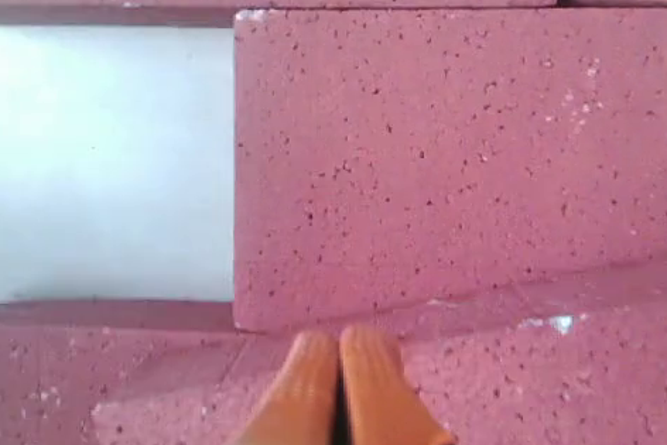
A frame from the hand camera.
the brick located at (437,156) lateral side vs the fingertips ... right
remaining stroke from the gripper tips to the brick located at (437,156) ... 5 inches
